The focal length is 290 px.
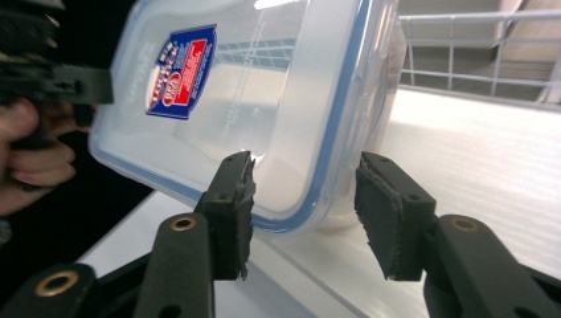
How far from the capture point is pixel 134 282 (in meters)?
0.062

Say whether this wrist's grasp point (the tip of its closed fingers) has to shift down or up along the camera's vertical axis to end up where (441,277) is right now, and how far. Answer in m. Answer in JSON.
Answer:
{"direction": "down", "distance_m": 0.020}

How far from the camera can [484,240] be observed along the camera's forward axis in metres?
0.065

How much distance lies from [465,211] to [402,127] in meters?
0.158

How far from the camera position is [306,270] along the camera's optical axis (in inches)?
13.33

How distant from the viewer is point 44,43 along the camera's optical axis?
24.3 centimetres

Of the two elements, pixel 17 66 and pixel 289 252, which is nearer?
pixel 17 66

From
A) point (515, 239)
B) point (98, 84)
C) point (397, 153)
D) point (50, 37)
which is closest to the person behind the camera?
point (98, 84)

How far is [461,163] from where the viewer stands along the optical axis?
1.198 ft

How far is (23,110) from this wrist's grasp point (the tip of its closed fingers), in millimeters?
221

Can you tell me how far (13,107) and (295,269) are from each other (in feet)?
0.998

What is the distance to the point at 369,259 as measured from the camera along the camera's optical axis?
32.0 cm

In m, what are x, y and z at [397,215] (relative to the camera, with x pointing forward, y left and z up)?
(0.075, -0.031, -0.015)

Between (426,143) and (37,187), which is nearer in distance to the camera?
(37,187)

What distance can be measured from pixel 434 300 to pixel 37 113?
0.275 meters

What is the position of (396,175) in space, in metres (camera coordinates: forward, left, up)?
(0.088, -0.036, -0.005)

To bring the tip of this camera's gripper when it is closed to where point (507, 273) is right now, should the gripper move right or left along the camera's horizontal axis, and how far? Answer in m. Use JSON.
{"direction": "right", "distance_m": 0.035}

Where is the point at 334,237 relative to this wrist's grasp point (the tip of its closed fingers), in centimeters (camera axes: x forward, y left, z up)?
(24.1, -5.8, -8.8)

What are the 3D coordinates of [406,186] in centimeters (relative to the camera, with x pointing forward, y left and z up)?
(8.1, -3.6, -0.7)

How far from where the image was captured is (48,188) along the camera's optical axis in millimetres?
264

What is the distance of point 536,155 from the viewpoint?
338mm

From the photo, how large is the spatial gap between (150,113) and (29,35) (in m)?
0.116

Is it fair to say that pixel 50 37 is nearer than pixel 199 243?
No

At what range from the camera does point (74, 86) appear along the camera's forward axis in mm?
191

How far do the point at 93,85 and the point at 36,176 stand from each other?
0.398ft

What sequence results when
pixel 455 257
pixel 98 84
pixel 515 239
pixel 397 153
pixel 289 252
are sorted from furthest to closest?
pixel 397 153 > pixel 289 252 > pixel 515 239 > pixel 98 84 > pixel 455 257

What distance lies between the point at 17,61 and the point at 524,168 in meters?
0.508
